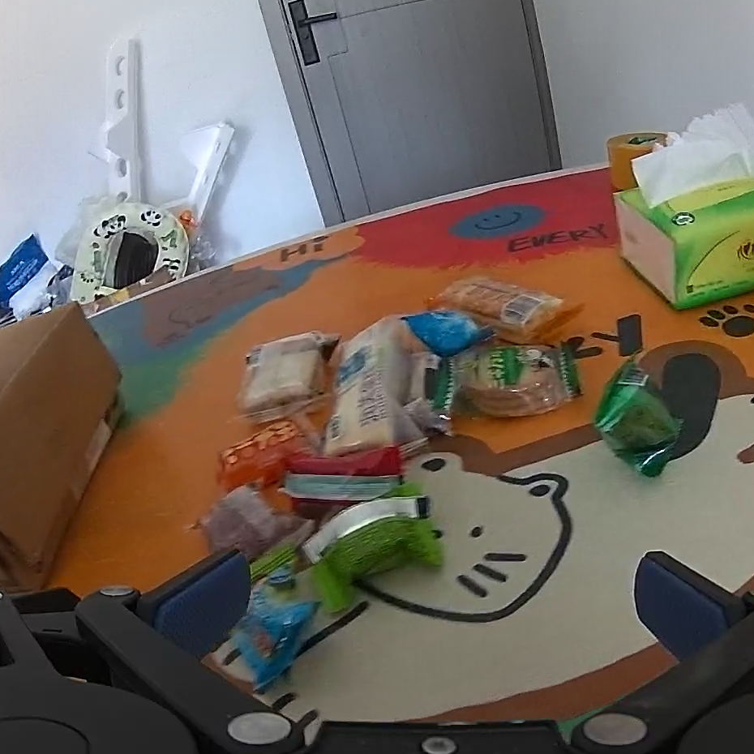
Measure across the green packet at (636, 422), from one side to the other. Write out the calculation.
Physical size ≈ 3.3 cm
Edges: (610, 448), (661, 399)
Size in pixels = √((661 - 610)² + (448 - 399)²) = 71 px
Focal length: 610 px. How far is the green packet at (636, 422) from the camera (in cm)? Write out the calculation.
Distance = focal length × physical size / size in pixels = 610 × 3.3 / 71 = 28.4 cm
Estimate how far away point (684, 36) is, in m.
0.96
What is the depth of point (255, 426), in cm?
38.6
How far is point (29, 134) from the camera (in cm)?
158.4
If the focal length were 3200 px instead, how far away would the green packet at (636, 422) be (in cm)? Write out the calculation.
Distance = focal length × physical size / size in pixels = 3200 × 3.3 / 71 = 148.7 cm
